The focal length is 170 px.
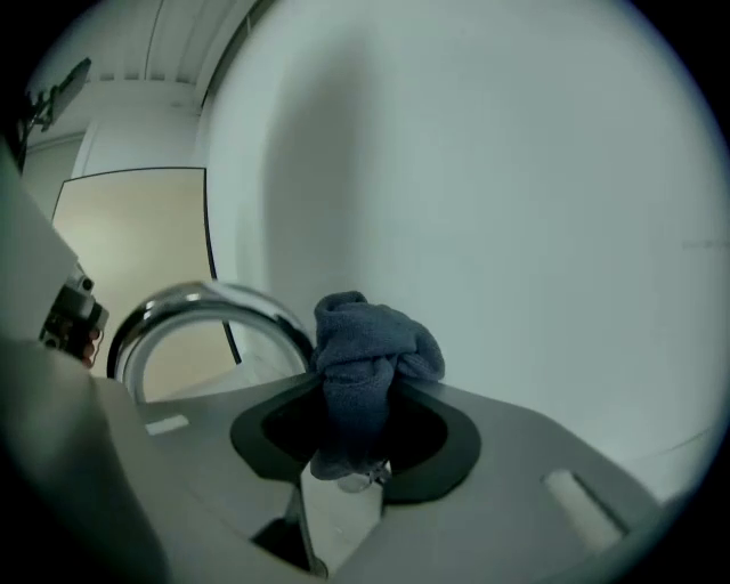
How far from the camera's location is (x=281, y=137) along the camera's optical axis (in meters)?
0.228

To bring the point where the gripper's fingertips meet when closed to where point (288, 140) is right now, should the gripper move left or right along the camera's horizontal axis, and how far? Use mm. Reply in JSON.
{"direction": "left", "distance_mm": 110}

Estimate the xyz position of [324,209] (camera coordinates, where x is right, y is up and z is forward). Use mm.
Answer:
(-42, 94, 190)

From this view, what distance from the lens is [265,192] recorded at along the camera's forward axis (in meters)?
0.279

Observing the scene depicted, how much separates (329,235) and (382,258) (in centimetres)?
7.4

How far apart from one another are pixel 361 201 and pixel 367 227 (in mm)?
28

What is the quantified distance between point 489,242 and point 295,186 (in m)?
0.245

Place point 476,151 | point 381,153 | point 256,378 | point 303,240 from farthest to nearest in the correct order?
point 256,378, point 303,240, point 381,153, point 476,151

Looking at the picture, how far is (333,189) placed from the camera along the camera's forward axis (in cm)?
17.6

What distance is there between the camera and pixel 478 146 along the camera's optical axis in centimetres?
8.9

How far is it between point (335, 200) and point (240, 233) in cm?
35.9

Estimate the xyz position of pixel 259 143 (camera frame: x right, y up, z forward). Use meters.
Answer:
(-0.222, 0.323, 0.280)

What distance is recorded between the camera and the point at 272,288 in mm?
315

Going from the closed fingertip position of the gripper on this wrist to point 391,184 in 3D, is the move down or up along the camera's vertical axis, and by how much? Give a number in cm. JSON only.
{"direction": "up", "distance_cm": 14.6}

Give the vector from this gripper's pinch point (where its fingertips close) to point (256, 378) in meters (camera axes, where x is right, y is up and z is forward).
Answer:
(-0.286, -0.198, 0.306)

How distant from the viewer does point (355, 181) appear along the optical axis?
0.518 feet

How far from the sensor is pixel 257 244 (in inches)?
12.83

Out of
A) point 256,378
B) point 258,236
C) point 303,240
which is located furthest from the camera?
point 256,378

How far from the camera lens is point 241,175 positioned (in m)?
0.353

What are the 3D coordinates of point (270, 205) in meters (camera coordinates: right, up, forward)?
(-0.159, 0.149, 0.271)

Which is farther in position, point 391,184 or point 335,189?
point 335,189

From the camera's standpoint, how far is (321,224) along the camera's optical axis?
19.8 centimetres

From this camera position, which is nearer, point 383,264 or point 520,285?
point 520,285

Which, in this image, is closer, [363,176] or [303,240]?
[363,176]

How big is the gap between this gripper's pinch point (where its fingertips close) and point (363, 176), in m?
0.170

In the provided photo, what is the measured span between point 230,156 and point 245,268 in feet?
1.357

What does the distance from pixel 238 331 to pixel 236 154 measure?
594mm
